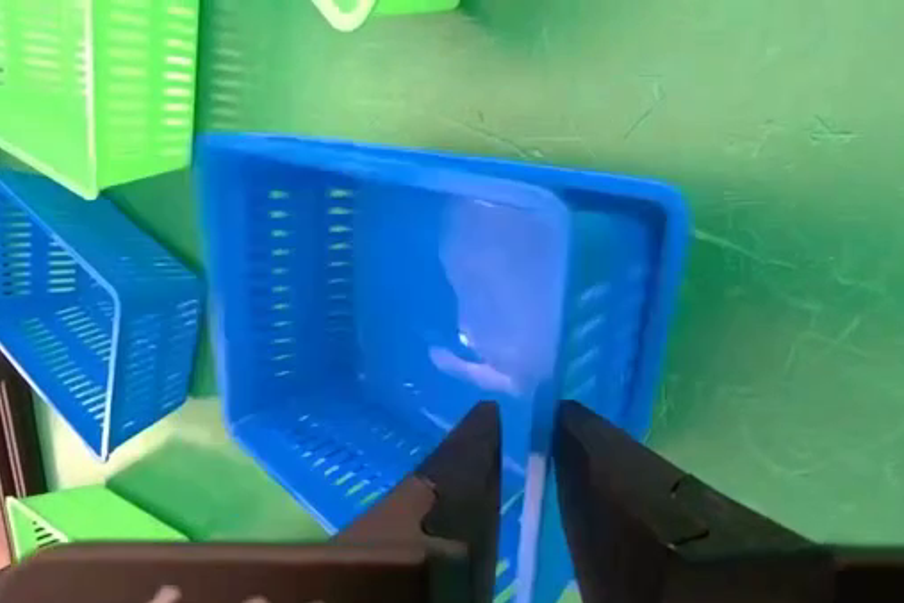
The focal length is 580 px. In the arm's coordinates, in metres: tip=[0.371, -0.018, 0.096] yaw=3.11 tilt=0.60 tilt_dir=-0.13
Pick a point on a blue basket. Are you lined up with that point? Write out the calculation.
Blue basket: at (88, 297)
Spot straight below the gripper: (586, 373)
Error right in the picture ≈ -0.371 m
Error up in the picture ≈ -0.048 m (measured in the arm's xy plane; from this camera angle, the point appears above the landing spot)
Picture right, in the arm's axes = (cos(yaw), sin(yaw)) = (cos(3.11), sin(3.11)) = (-1.000, 0.032)
Picture up, in the arm's axes = (-sin(yaw), cos(yaw)) = (-0.032, -1.000)
Move = error right * picture right + error up * picture up = -0.371 * (-1.000, 0.032) + (-0.048) * (-0.032, -1.000) = (0.373, 0.036) m
Goal = tip + move = (0.371, -0.018) + (0.373, 0.036) = (0.744, 0.018) m
Distance to move = sqrt(0.373^2 + 0.036^2) = 0.375 m
Lined up (within 0.02 m)? 0.375 >= 0.02, so no
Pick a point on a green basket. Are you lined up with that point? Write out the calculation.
Green basket: at (68, 70)
Spot straight below the gripper: (586, 373)
Error right in the picture ≈ -0.356 m
Error up in the picture ≈ 0.092 m
Picture right, in the arm's axes = (cos(yaw), sin(yaw)) = (cos(3.11), sin(3.11)) = (-1.000, 0.032)
Picture up, in the arm's axes = (-sin(yaw), cos(yaw)) = (-0.032, -1.000)
Move = error right * picture right + error up * picture up = -0.356 * (-1.000, 0.032) + 0.092 * (-0.032, -1.000) = (0.353, -0.103) m
Goal = tip + move = (0.371, -0.018) + (0.353, -0.103) = (0.724, -0.121) m
Distance to move = sqrt(0.353^2 + (-0.103)^2) = 0.368 m
Lined up (within 0.02 m)? 0.368 >= 0.02, so no
